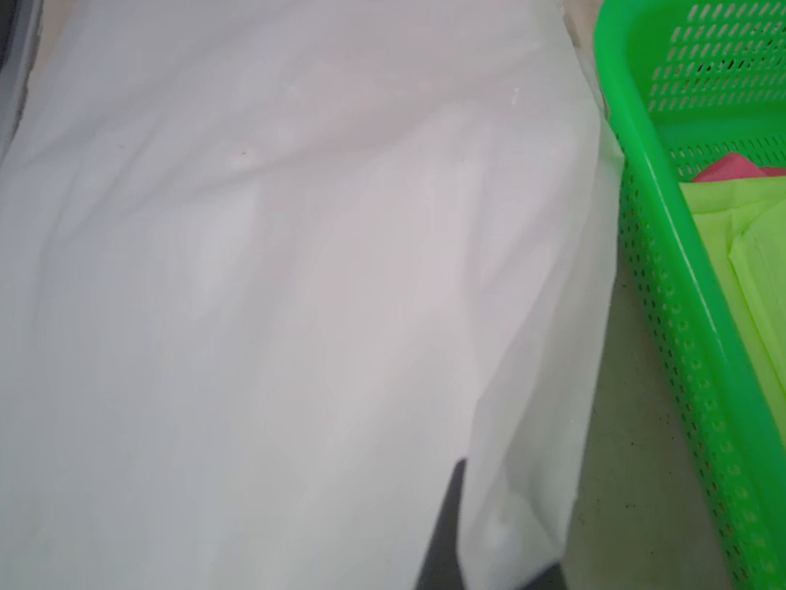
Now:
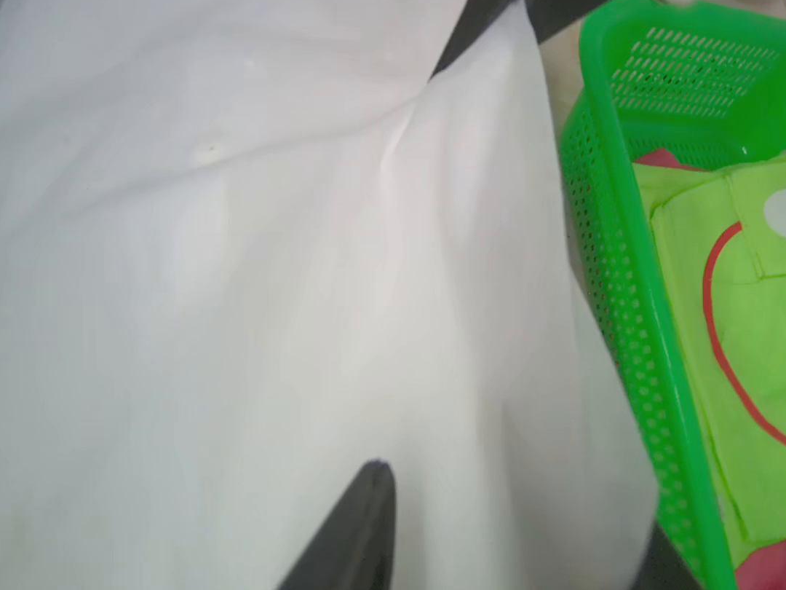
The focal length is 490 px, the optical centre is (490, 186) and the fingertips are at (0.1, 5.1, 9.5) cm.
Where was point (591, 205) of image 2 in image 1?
[642, 248]
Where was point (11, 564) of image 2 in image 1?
out of view
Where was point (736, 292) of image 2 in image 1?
out of view
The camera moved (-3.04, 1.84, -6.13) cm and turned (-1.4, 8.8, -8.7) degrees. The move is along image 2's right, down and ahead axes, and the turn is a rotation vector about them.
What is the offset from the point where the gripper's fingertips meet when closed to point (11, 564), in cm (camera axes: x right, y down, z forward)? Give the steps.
In image 1: out of view, so can't triangulate
Estimated depth ≈ 18.1 cm
Right of the camera ≈ -17.9 cm
Down from the camera ≈ 13.0 cm
From the fingertips = (right, down, depth) - fingertips = (-17.9, 13.0, 18.1) - (0.1, 5.1, 9.5) = (-18.0, 7.9, 8.6) cm
Would the fingertips close on that exact spot? no
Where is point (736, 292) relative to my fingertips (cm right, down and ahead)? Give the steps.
In image 1: out of view, so can't triangulate
Estimated depth ≈ 31.4 cm
Right of the camera ≈ 15.7 cm
Down from the camera ≈ 6.3 cm
From the fingertips = (right, down, depth) - fingertips = (15.7, 6.3, 31.4) - (0.1, 5.1, 9.5) = (15.6, 1.2, 21.9) cm
Would the fingertips close on that exact spot? no
